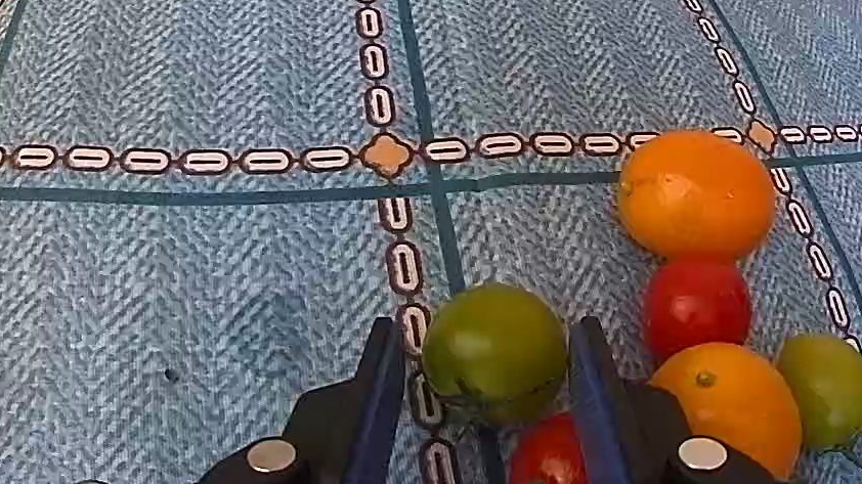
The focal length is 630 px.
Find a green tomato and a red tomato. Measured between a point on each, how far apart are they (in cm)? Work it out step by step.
Green tomato: pixel (494, 352), depth ~ 11.5 cm
Red tomato: pixel (551, 473), depth ~ 10.8 cm
Difference across the image ~ 2.5 cm
Depth difference = 11.5 - 10.8 = 0.7 cm
Straight-line distance = sqrt(difference across the image**2 + depth difference**2) = sqrt(2.5**2 + 0.7**2) = 2.6 cm
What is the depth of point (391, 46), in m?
0.185
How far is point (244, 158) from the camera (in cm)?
15.3
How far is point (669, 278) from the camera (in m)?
0.138
